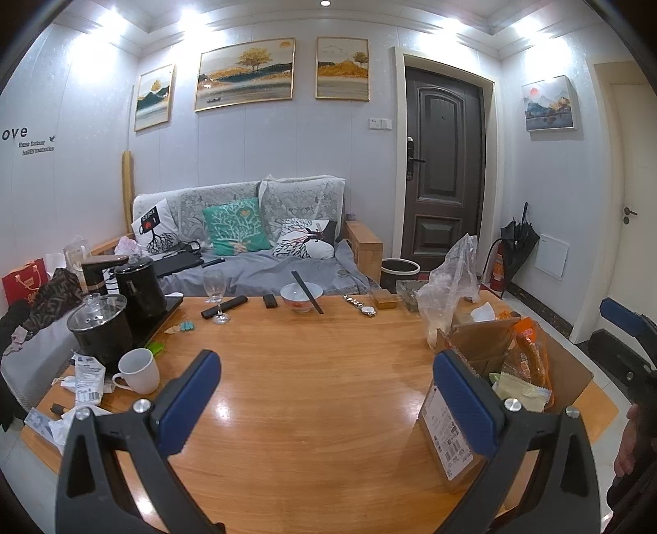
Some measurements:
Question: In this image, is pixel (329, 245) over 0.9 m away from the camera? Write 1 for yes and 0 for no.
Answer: 1

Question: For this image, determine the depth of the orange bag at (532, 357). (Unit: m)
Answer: 0.23 m

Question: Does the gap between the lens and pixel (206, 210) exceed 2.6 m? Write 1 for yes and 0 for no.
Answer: 0

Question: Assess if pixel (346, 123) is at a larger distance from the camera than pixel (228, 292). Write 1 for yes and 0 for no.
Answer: 1

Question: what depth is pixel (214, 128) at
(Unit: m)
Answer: 1.57 m

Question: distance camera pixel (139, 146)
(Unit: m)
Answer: 1.52 m

